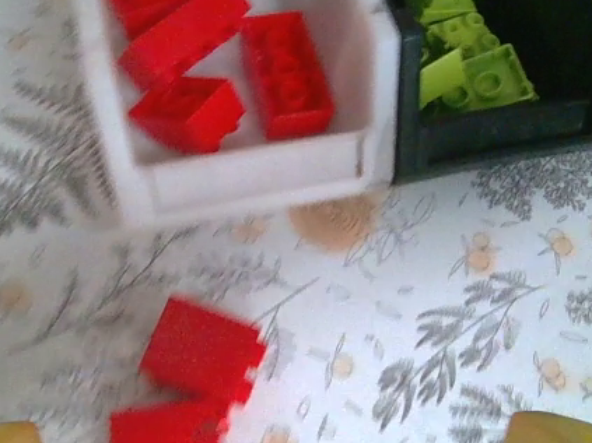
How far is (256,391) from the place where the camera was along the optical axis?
231 millimetres

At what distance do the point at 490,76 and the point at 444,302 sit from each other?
0.116 m

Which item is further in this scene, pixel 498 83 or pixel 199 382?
pixel 498 83

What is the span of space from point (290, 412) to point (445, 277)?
10.1 cm

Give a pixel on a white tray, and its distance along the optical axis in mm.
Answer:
[244, 182], 228 mm

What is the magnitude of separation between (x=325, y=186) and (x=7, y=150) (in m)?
0.155

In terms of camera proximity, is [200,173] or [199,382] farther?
[200,173]

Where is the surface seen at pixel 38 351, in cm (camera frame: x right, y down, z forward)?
(-10.9, 5.5, 22.2)

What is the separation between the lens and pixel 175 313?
208 millimetres

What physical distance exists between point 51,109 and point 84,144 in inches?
1.08

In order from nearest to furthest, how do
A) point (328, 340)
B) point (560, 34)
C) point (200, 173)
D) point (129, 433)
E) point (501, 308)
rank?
1. point (129, 433)
2. point (200, 173)
3. point (328, 340)
4. point (501, 308)
5. point (560, 34)

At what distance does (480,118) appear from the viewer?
10.04 inches

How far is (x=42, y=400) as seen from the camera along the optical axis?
0.703ft

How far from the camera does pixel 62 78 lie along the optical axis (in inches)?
11.02

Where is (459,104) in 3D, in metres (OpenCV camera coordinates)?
(0.080, -0.057, 0.275)

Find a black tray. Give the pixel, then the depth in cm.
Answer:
[510,119], 26.1 cm

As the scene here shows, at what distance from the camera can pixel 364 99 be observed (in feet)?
0.785

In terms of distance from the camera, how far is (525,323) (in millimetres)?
265

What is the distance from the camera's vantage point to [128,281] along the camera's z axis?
0.791ft
